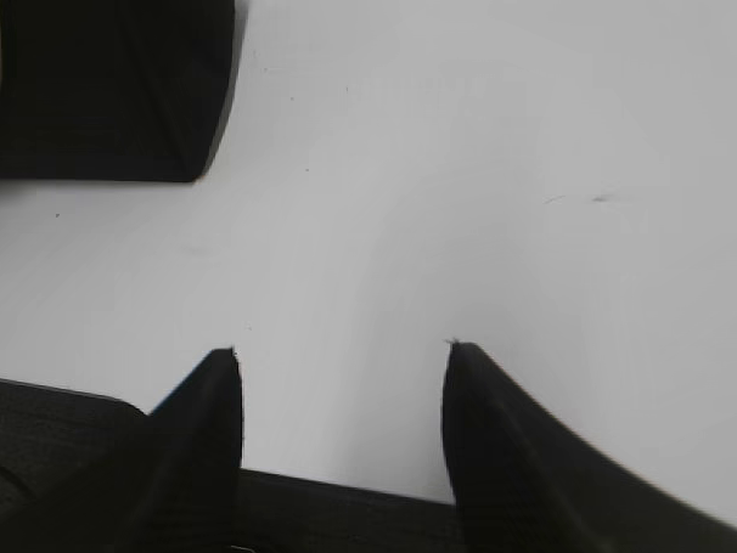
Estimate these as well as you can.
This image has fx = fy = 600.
(1) Tell me the sideways distance I'd have to cover to line up with the bag at (105,85). Answer in inches. Reply in plain English.
Solution: Laterally, the bag at (105,85) lies away from the gripper tips by 4.5 inches to the left.
(2) What's the remaining forward stroke to the bag at (105,85)? Answer in inches. Reply in plain English.
Solution: The approach-axis offset between the TCP and the bag at (105,85) is 8.5 inches.
(3) To get the bag at (105,85) straight ahead of the gripper, up or down in its camera view? Reply in plain English.
Solution: Going by the hand-eye camera, the hand must shift toward the bag at (105,85) up.
